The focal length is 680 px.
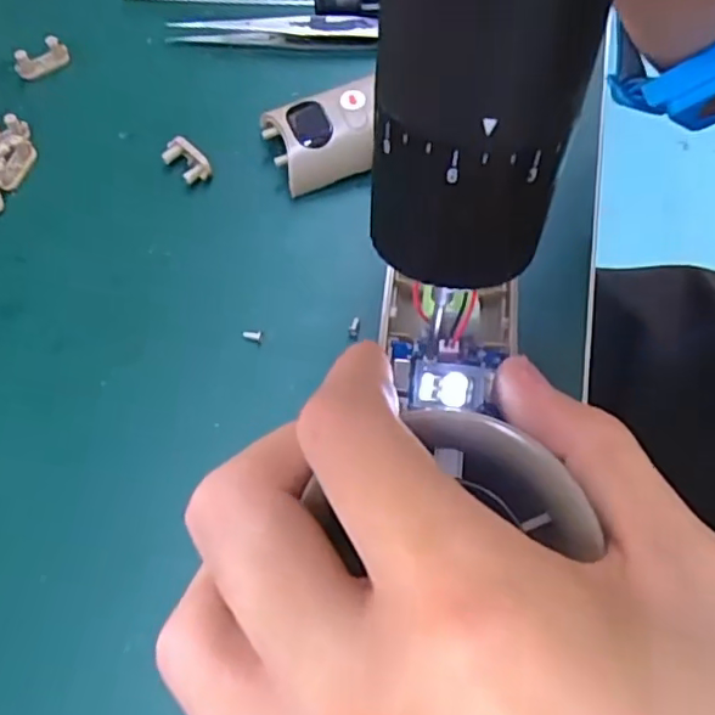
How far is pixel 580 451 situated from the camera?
0.135 m

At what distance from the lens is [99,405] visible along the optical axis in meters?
0.195

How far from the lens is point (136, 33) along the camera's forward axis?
0.263 metres

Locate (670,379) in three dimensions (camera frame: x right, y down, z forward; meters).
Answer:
(0.156, 0.011, 0.336)

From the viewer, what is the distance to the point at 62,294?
0.696 ft

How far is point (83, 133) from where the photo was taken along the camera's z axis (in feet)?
0.795

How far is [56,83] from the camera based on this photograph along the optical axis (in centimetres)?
25.2

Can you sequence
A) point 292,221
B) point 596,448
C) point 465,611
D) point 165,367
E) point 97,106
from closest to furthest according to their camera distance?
point 465,611, point 596,448, point 165,367, point 292,221, point 97,106

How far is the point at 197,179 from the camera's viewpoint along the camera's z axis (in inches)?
8.98

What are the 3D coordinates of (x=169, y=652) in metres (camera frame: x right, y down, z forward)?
(-0.033, 0.052, 0.119)

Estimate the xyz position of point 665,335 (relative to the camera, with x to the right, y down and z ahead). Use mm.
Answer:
(154, -11, 337)

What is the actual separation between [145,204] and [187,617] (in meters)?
0.152

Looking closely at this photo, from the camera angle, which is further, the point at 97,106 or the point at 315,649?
the point at 97,106

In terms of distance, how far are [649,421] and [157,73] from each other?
0.274 metres

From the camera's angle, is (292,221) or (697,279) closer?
(292,221)

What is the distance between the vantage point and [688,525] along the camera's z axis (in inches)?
4.85

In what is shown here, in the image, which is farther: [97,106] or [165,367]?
[97,106]

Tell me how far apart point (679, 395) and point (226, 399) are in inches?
9.44

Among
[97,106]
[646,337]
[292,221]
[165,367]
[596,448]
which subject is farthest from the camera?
[646,337]

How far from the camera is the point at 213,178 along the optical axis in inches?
9.06

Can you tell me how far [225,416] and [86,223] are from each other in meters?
0.087

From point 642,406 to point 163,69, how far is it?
10.50 inches
